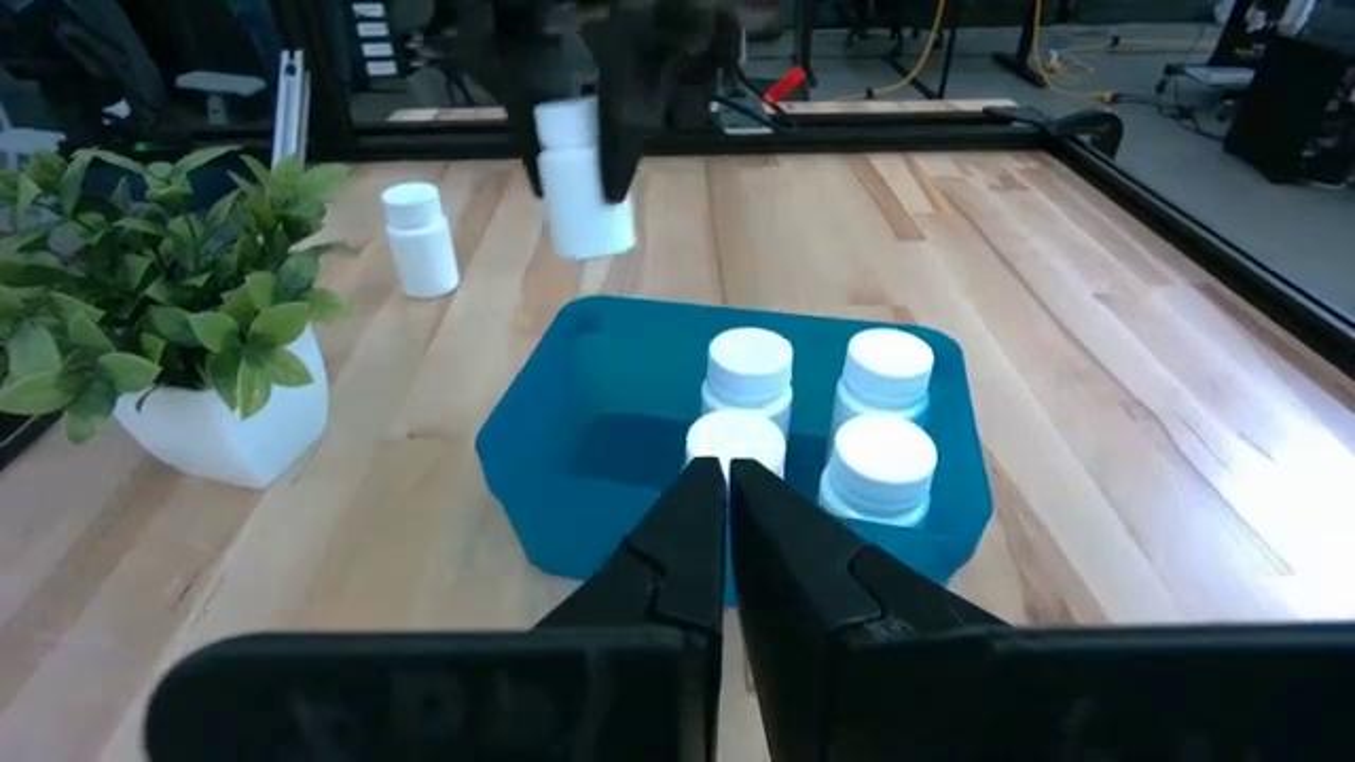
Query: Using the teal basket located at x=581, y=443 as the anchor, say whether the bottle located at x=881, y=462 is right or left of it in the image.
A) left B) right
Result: B) right
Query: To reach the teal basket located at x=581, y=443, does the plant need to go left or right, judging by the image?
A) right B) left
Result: A) right
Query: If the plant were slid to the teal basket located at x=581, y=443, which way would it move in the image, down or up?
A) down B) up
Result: A) down
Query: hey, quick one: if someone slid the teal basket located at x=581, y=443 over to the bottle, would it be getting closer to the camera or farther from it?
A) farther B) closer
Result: B) closer
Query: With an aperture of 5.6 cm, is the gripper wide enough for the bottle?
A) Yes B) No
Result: A) Yes
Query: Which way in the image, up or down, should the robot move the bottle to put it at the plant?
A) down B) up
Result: B) up
